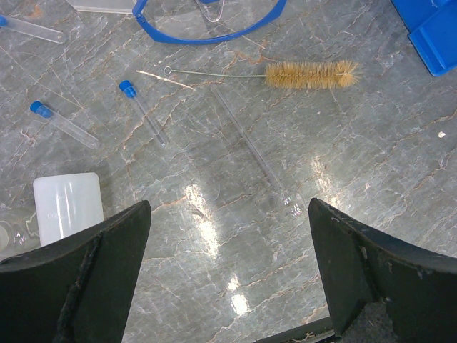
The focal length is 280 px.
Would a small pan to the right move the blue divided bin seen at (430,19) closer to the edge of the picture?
No.
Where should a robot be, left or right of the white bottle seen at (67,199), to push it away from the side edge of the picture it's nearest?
Left.
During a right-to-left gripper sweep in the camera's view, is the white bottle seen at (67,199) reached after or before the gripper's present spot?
After.
